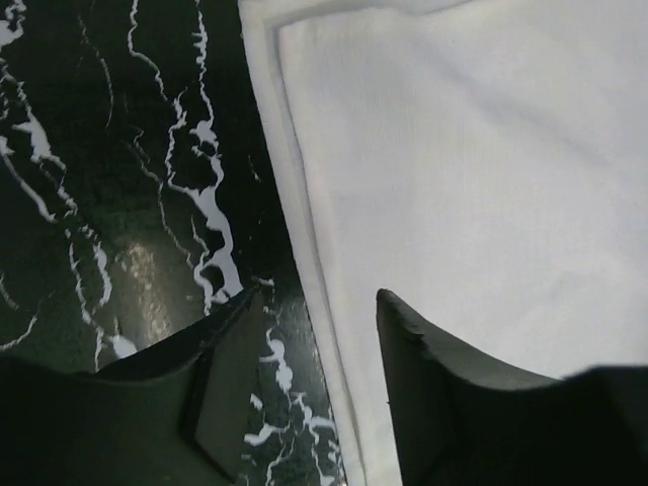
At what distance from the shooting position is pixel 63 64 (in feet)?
0.508

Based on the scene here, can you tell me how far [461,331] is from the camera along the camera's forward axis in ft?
0.716

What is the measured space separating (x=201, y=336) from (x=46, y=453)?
56 mm

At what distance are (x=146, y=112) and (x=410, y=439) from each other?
157 millimetres

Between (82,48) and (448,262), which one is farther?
(448,262)

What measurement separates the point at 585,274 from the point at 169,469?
0.246 meters

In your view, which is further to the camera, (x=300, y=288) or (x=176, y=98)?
(x=300, y=288)

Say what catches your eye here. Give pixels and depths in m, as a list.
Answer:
- napkin (456, 152): 0.198 m

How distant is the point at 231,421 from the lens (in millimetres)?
98

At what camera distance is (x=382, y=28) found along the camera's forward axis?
0.179m

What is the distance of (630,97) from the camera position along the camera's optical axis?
216 mm

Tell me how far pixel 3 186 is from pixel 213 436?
0.479ft

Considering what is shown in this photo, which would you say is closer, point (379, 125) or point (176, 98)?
point (176, 98)

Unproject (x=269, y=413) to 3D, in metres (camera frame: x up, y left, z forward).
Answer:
(-0.086, 0.029, 0.203)

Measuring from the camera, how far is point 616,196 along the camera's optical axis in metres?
0.227

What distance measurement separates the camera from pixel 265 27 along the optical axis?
0.168 meters

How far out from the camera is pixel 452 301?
213mm

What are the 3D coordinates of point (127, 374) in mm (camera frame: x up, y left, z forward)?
(-22, 34, 68)
